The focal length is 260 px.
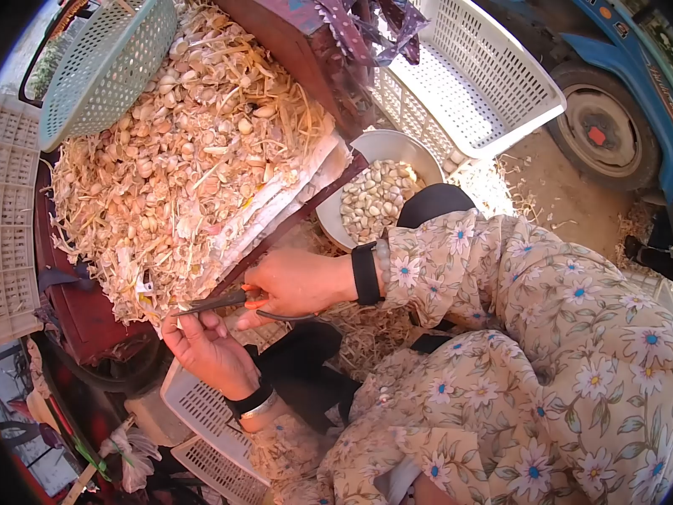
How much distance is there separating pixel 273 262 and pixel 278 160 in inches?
6.21

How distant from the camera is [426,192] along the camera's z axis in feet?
1.026

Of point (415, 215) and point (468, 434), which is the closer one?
point (468, 434)

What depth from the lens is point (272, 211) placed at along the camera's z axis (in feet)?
1.150

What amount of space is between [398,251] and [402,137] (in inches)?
14.40

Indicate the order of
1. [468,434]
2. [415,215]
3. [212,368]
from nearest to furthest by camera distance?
[468,434], [212,368], [415,215]

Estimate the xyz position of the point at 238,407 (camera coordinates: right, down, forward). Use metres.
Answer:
(-0.115, 0.176, 0.242)

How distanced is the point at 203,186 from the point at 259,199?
0.332 ft

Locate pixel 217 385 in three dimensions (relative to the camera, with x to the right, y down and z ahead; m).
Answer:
(-0.131, 0.142, 0.233)

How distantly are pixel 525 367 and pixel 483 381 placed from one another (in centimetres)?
5.6

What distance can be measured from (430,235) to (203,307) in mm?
246

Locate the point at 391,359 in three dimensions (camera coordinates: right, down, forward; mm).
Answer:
(77, 151, 337)

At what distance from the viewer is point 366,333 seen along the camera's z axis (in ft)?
2.341

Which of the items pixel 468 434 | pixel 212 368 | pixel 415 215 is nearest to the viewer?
pixel 468 434

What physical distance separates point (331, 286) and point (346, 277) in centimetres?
1.9

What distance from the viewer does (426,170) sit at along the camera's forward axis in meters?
0.533

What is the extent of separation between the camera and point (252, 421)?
0.246 metres

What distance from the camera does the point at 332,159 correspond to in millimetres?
330

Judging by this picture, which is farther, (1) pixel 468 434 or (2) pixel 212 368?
(2) pixel 212 368

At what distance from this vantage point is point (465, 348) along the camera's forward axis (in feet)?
0.650

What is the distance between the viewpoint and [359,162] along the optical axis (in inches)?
14.15

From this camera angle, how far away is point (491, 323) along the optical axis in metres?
0.230
